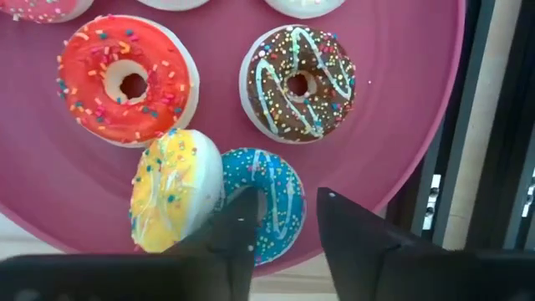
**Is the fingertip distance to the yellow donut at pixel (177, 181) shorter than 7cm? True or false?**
True.

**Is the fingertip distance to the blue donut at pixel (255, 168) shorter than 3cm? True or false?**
True.

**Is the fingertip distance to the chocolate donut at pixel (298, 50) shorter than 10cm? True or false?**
True.

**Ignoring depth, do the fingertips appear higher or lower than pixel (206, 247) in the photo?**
Higher.

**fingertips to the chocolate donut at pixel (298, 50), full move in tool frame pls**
0.2cm to the right, 5.6cm up, 2.0cm forward.

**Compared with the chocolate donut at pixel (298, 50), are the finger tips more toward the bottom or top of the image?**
Bottom.

